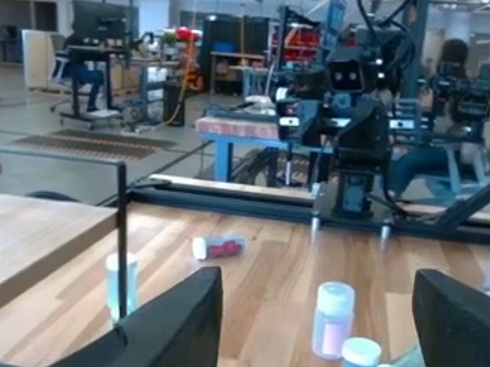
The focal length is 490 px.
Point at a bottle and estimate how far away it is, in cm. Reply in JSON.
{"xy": [334, 292], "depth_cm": 42.1}
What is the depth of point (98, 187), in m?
3.66
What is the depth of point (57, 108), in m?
4.76
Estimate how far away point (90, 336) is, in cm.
43.8
